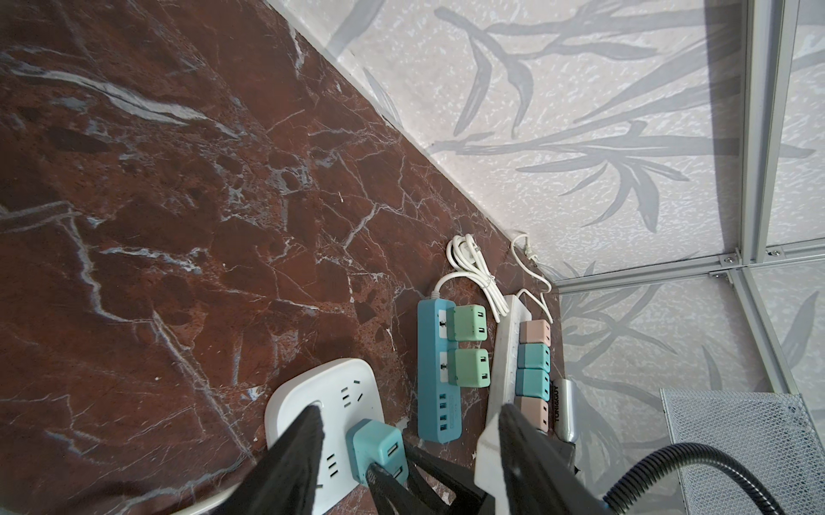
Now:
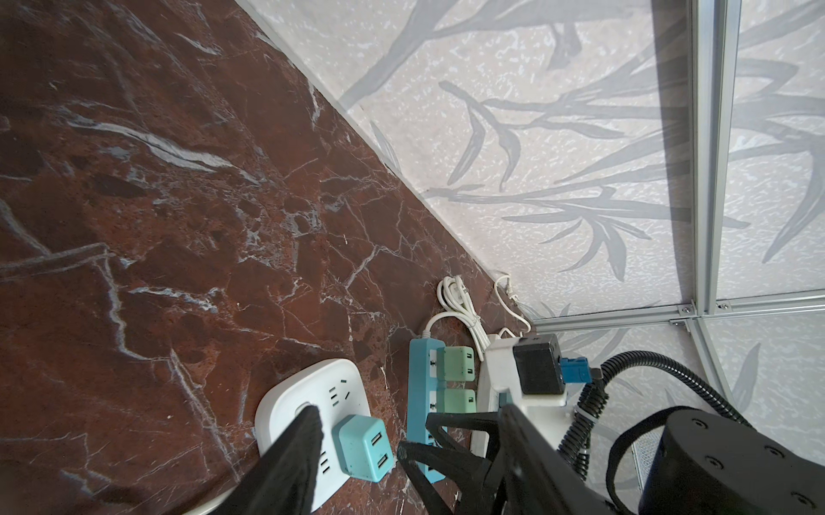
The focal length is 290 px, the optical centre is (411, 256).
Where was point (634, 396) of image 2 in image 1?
[667, 355]
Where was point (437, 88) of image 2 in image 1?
[433, 18]
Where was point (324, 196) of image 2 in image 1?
[314, 150]
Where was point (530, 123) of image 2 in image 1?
[543, 50]
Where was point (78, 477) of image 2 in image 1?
[64, 437]
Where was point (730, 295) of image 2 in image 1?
[783, 240]
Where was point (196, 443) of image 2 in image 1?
[188, 404]
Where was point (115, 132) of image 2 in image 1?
[68, 81]
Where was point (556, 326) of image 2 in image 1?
[581, 286]
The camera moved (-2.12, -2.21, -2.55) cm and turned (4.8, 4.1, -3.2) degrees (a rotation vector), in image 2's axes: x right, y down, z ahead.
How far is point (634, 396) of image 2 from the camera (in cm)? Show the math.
Match in image 1: (667, 355)
Lens distortion: small
Without the rotation = (667, 355) rotated by (-4.8, -4.1, 3.2) degrees = (634, 390)
Shift in y = 390 − 396 = -6 px, too small to triangulate
Estimated depth ≈ 71.2 cm
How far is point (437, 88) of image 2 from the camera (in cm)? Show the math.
Match in image 1: (433, 18)
Lens distortion: small, but non-square pixels can throw off triangulation
Estimated depth ≈ 39.9 cm
